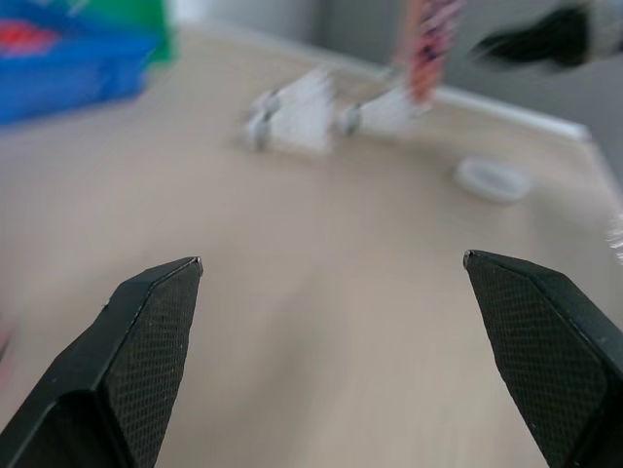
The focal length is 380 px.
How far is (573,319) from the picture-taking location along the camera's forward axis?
0.06m

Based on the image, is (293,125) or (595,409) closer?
(595,409)

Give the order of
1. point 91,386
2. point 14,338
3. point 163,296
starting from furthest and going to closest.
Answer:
point 14,338 > point 163,296 > point 91,386

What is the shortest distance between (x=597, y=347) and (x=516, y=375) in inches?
0.89

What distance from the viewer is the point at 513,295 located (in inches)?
3.12

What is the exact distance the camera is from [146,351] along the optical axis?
6.6 centimetres

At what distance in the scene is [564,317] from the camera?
6.4cm

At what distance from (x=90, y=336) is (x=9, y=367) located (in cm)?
12.8

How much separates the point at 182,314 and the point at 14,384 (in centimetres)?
11.1

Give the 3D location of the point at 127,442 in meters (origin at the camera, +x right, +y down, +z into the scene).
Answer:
(-0.030, 0.033, 0.059)

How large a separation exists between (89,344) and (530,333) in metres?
0.08

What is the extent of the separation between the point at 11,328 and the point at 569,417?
205 mm

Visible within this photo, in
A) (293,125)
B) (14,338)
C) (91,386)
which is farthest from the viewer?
(293,125)

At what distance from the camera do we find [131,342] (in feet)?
0.20

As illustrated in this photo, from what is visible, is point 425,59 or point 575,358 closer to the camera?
point 575,358

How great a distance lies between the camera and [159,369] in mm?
71

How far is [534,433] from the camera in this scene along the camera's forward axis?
0.234 feet

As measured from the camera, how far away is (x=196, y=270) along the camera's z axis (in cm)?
9.8

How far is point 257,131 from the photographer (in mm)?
356

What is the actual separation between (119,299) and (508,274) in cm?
7.9

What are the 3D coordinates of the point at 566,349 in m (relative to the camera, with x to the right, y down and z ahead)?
(0.042, 0.020, 0.063)

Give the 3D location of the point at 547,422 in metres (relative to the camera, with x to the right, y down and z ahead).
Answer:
(0.041, 0.034, 0.067)
